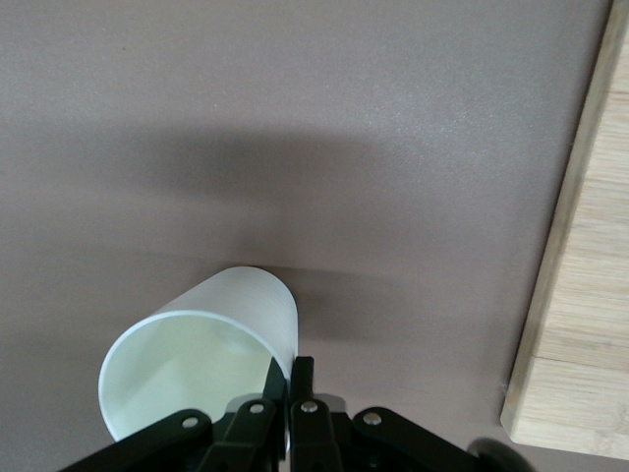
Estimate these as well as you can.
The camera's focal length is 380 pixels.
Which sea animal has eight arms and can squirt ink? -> An octopus
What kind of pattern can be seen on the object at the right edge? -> It has a pale wood grain with fine streaks.
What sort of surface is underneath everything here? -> A plain greyish-brown surface
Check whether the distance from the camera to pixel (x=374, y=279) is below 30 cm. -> Yes
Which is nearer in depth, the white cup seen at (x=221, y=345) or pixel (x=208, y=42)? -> Between the white cup seen at (x=221, y=345) and pixel (x=208, y=42), the one that comes first in depth is pixel (x=208, y=42).
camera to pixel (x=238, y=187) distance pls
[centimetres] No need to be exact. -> Seen from the camera, pixel (x=238, y=187) lies at a depth of 20 cm.
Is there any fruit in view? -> No, none.
